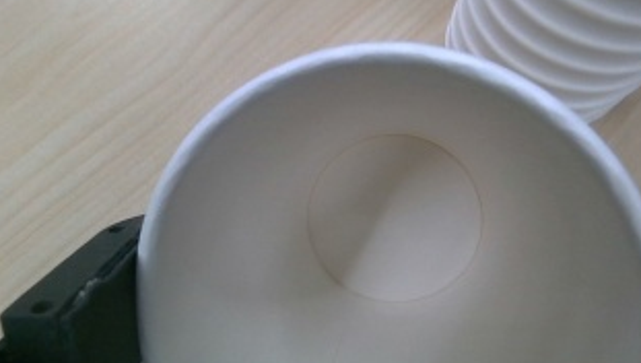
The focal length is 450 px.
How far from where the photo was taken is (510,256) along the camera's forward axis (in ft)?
0.317

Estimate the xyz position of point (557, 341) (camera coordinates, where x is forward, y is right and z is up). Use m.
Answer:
(0.082, 0.044, -0.030)

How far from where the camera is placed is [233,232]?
9.2cm

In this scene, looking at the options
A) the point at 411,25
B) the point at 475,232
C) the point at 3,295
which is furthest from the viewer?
the point at 411,25

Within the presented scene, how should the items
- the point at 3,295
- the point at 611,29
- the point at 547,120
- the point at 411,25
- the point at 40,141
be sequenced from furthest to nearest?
the point at 411,25
the point at 40,141
the point at 3,295
the point at 611,29
the point at 547,120

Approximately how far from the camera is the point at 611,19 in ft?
0.453

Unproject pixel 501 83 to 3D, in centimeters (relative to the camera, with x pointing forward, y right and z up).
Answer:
(6.4, 2.6, 1.4)

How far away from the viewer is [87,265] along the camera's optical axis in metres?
0.071

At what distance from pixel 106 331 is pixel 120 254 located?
0.042ft

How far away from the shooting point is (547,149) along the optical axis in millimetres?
71

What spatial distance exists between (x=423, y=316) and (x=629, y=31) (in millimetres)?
112

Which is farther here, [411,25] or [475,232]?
[411,25]

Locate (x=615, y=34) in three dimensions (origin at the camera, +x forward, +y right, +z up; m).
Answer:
(0.145, 0.094, 0.047)

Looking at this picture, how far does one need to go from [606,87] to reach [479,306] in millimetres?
120

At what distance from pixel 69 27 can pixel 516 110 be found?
233 mm

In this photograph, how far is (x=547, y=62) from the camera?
16.6cm

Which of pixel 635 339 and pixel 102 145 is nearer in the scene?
pixel 635 339

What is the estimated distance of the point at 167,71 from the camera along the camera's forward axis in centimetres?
21.9

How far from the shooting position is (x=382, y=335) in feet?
0.358

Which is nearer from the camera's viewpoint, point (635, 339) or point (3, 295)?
point (635, 339)

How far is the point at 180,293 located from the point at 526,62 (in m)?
0.152

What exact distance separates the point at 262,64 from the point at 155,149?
0.065m

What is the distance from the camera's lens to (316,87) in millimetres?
75
